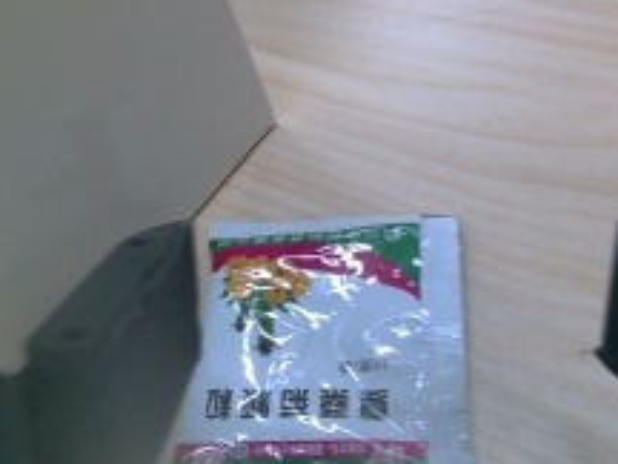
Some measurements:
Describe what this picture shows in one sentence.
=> A shiny white packet with printed flowers and upside-down Chinese characters lies on a light wood-grain surface between dark gripper fingers, with a plain grey surface at the upper left.
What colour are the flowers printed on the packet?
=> Yellow-orange
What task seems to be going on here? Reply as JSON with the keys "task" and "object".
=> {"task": "positioning the gripper around an item, probably to pick it up", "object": "printed packet"}
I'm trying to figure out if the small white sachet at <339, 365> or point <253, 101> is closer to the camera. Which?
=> Between the small white sachet at <339, 365> and point <253, 101>, the one more in the foreground is the small white sachet at <339, 365>.
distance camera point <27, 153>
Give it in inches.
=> Relative to the camera, point <27, 153> sits at a depth of 5.7 inches.
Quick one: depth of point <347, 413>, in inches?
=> Point <347, 413> appears at a camera distance of 5.7 inches.
